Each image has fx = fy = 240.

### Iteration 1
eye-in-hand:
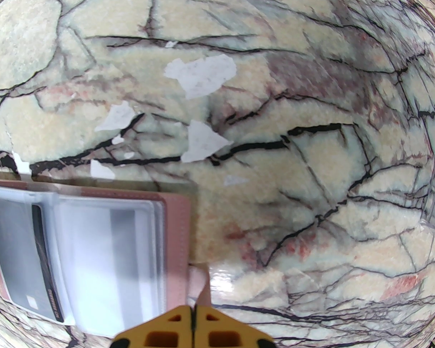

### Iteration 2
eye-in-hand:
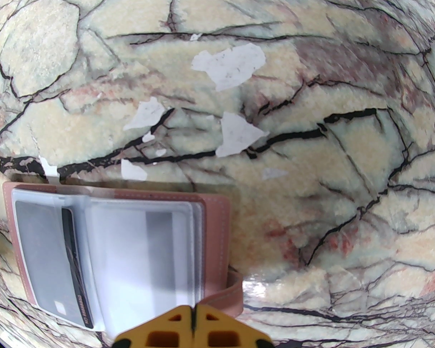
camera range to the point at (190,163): 0.124 m
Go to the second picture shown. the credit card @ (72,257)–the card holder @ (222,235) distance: 0.089 m
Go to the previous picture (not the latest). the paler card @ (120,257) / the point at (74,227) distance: 0.032 m
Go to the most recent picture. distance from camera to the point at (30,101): 0.128 m
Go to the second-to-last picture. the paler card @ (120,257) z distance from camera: 0.118 m
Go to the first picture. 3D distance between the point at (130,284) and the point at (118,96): 0.107 m
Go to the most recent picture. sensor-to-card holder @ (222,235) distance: 0.118 m
